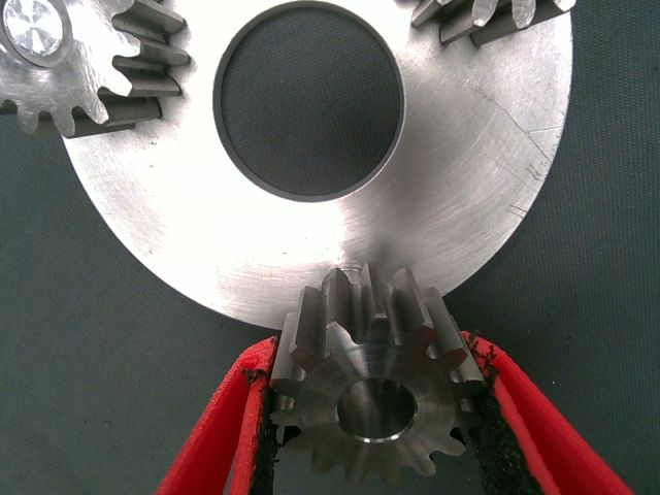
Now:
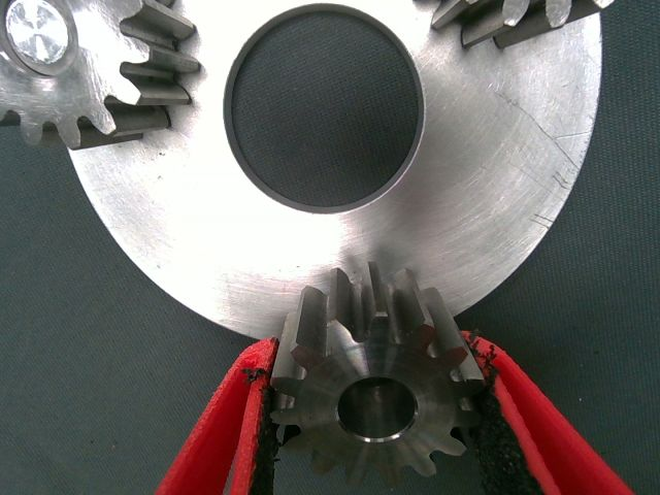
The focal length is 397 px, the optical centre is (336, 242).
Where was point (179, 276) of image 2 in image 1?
[170, 261]
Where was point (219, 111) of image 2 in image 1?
[208, 103]
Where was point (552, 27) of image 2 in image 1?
[518, 28]
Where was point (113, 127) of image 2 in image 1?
[106, 117]
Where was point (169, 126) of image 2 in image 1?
[160, 116]
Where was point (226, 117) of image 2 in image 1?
[215, 108]
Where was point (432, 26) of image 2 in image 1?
[412, 23]
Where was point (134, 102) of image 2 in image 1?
[126, 94]
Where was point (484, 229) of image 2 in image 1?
[461, 218]
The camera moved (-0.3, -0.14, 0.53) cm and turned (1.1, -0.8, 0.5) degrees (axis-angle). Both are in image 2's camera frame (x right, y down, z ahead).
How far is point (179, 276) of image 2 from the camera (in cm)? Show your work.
Same point in image 1: (170, 261)
Lens distortion: small
Corrected for the turn = (170, 261) rotated by (-1.1, 0.8, -0.5) degrees = (176, 270)
Shift in y = 270 - 276 = -6 px, too small to triangulate
Depth: about 11.6 cm
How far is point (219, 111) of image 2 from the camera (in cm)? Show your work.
Same point in image 1: (208, 103)
Lens distortion: small
Corrected for the turn = (208, 103) rotated by (-1.1, 0.8, -0.5) degrees = (214, 113)
Shift in x = 214 - 219 = -5 px, too small to triangulate
Depth: about 10.1 cm
